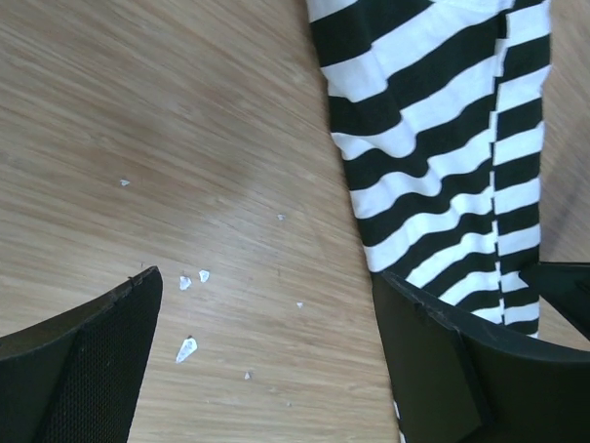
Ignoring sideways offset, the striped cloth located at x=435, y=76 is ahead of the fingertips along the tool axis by 10.7 centimetres.
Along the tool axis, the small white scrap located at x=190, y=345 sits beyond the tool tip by 0.5 centimetres.
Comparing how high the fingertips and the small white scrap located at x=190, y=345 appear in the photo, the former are higher.
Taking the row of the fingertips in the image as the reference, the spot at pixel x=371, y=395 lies below it.
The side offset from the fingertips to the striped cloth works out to 8.6 centimetres to the right.
